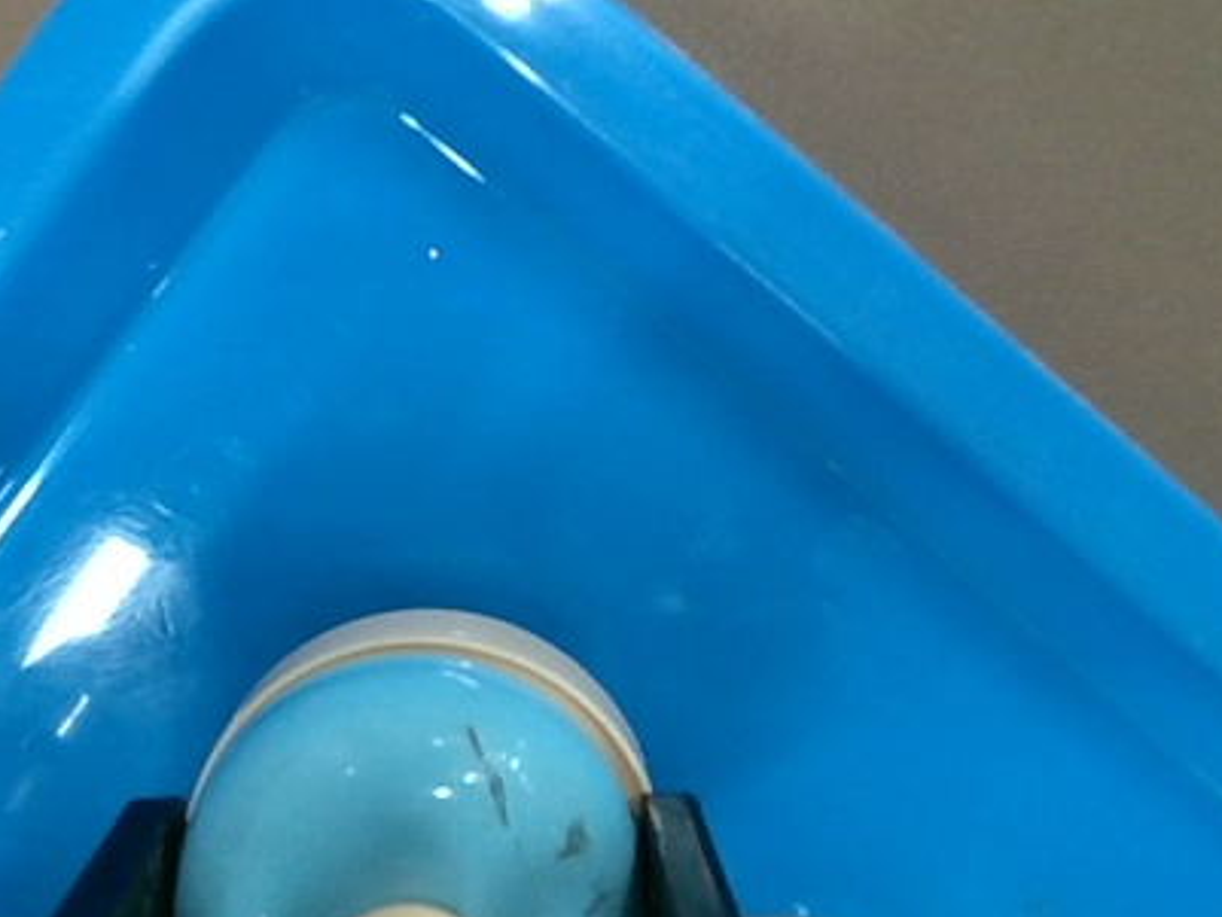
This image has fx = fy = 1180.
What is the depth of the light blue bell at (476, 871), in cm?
13.5
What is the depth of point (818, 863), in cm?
18.1
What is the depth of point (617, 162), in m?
0.14
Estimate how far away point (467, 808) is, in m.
0.13
